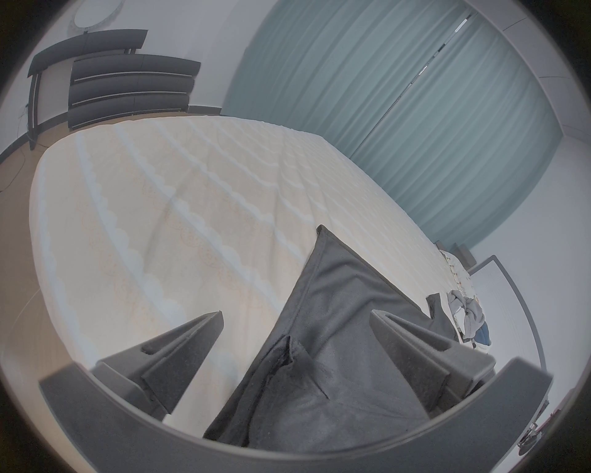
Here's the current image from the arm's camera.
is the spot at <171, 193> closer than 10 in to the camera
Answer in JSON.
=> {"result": true}
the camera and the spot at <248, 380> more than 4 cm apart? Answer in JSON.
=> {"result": true}
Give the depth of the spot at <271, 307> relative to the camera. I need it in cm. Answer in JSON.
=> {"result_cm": 14.9}
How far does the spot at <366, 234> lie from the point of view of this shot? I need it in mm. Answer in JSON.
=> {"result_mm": 376}
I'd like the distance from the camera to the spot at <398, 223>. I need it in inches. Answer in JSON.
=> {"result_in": 26.8}
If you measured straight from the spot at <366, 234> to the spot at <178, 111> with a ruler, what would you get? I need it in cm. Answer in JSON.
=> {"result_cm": 199.7}
